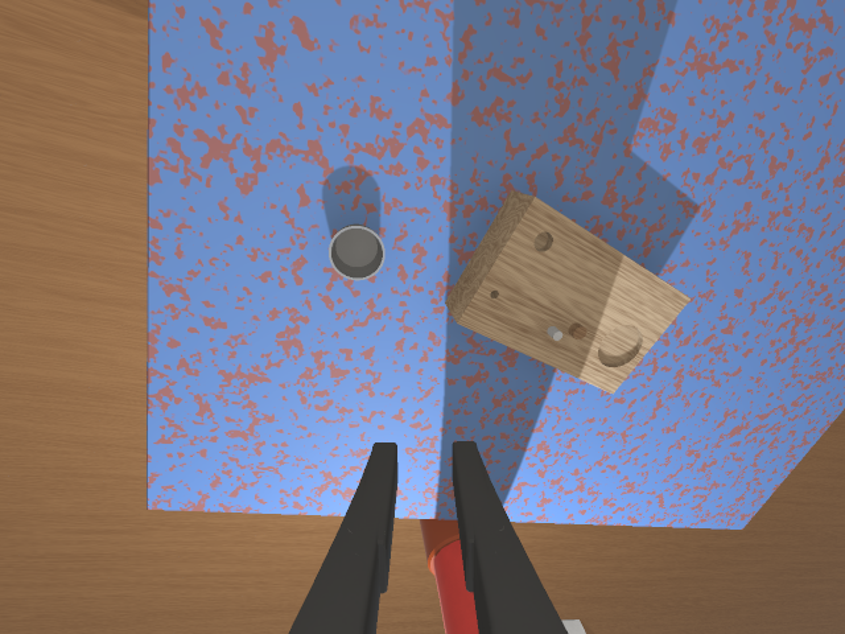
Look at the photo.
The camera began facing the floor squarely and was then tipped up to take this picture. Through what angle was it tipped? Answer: 27°
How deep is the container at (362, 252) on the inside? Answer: 2 cm
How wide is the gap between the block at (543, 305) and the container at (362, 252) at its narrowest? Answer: 7 cm
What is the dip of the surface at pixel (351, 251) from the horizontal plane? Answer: 0°
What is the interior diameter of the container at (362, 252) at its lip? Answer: 4 cm
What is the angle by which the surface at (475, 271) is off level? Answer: 90°
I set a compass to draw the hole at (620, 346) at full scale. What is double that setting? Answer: 4 cm
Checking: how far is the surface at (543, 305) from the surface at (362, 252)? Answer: 15 cm
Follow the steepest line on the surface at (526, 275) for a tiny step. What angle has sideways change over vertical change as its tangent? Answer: 90°
